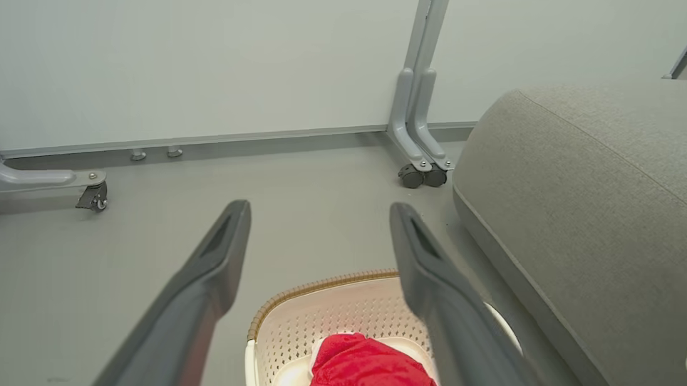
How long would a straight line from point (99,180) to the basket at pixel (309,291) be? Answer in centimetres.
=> About 52.5 centimetres.
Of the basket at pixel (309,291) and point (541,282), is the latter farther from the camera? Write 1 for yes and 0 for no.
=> 1
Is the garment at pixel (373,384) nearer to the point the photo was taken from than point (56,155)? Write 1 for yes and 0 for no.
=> 1
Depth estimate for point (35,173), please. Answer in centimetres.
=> Approximately 61.8 centimetres.
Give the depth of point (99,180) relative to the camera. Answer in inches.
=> Somewhere near 26.1 inches.
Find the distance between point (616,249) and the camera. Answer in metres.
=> Around 0.437 metres.
